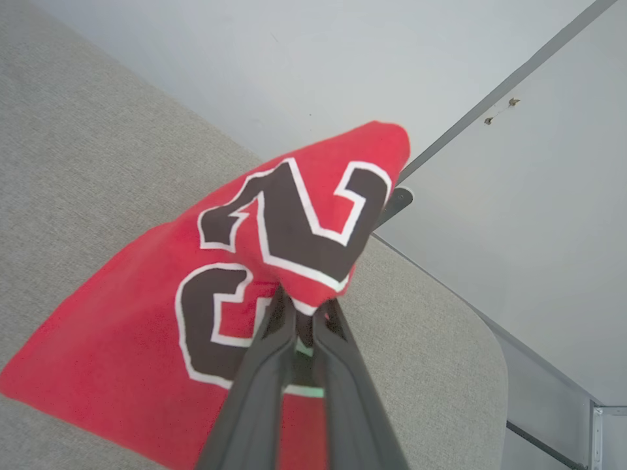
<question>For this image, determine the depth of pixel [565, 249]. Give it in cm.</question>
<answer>Seen from the camera, pixel [565, 249] lies at a depth of 60.5 centimetres.</answer>
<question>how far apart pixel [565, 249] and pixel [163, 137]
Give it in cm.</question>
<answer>Pixel [565, 249] and pixel [163, 137] sit about 69.2 centimetres from each other.</answer>
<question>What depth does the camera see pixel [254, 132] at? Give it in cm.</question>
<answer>Pixel [254, 132] has a depth from the camera of 56.0 centimetres.</answer>
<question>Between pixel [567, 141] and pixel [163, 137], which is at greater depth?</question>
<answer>Given pixel [567, 141] and pixel [163, 137], the farther one from the lens is pixel [567, 141].</answer>
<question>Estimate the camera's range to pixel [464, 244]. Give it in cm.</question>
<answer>Pixel [464, 244] lies at roughly 69.9 centimetres from the camera.</answer>
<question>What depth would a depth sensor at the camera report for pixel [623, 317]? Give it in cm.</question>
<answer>The distance between the lens and pixel [623, 317] is 68.8 centimetres.</answer>
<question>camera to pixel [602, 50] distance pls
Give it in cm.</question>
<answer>The scene depth at pixel [602, 50] is 34.5 centimetres.</answer>
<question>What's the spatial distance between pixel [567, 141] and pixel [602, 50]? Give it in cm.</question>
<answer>A straight line from pixel [567, 141] to pixel [602, 50] would be 13.3 centimetres long.</answer>
